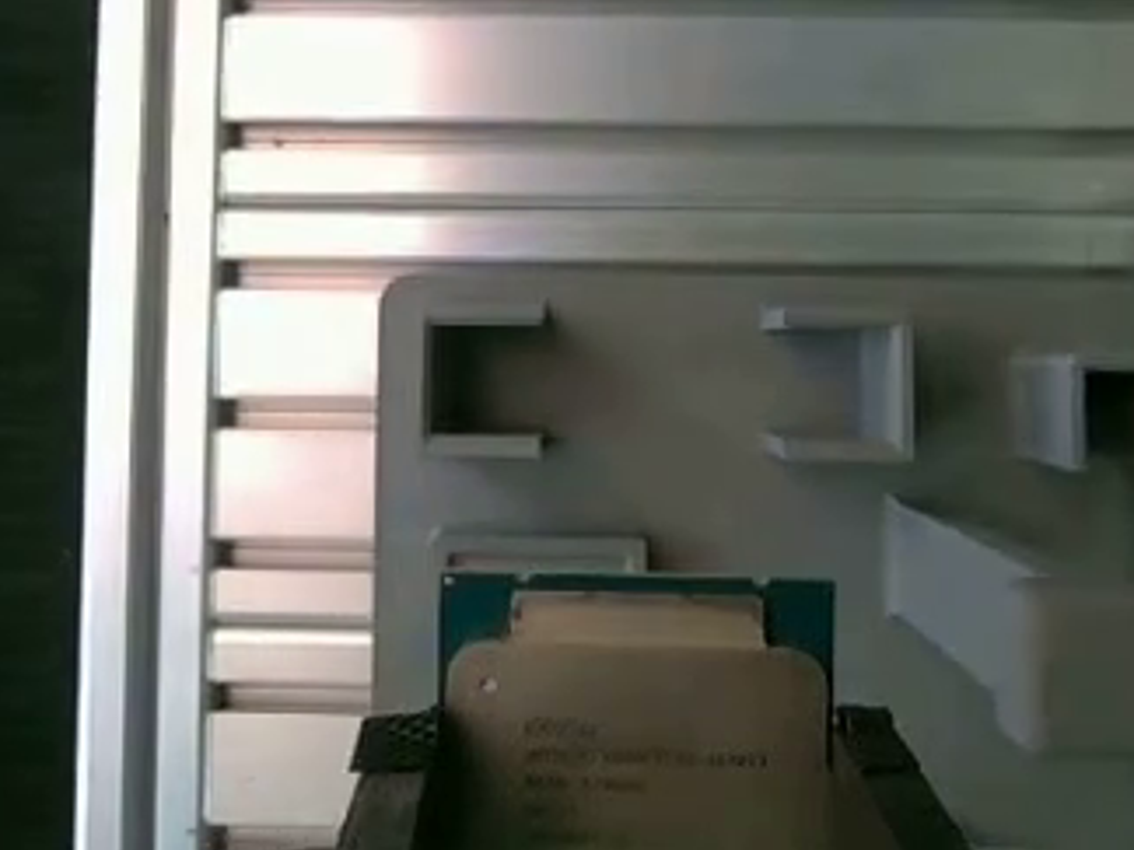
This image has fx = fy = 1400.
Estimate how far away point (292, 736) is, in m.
0.390
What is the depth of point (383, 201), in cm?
40.2
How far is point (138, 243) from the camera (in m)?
0.400
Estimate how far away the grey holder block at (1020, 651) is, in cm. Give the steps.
True span ≈ 2.9 cm
Opposite edges: (997, 722), (1046, 572)
Apparent span = √((1046 − 997)² + (722 − 572)²) = 158 px
Distance = focal length × true span ÷ apparent span = 1400 × 2.9 ÷ 158 = 25.7 cm
